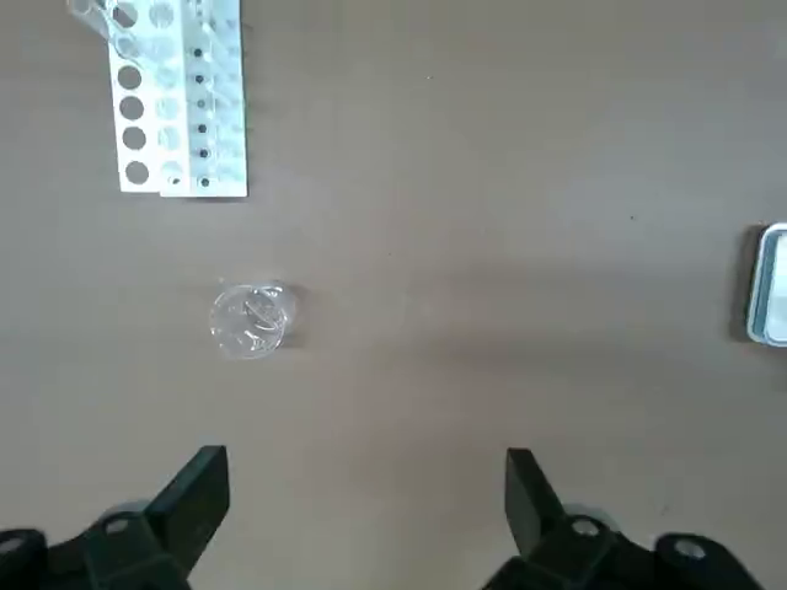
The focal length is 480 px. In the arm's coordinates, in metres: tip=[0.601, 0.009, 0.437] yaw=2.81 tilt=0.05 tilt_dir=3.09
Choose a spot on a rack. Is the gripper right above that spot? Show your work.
Rack: at (177, 98)
Where the gripper would land: (378, 302)
Error right in the image ≈ -0.192 m
Error up in the image ≈ 0.212 m
Image right, in the arm's axes = (cos(yaw), sin(yaw)) = (cos(2.81), sin(2.81)) = (-0.946, 0.326)
Image up, in the arm's axes = (-sin(yaw), cos(yaw)) = (-0.326, -0.946)
Move = error right · image right + error up · image up = -0.192 · (-0.946, 0.326) + 0.212 · (-0.326, -0.946) = (0.113, -0.263) m
Goal = tip + move = (0.601, 0.009) + (0.113, -0.263) = (0.714, -0.254) m
Length of the move = √(0.113² + (-0.263)²) = 0.286 m
Lined up (within 0.02 m)? 0.286 ≥ 0.02, so no
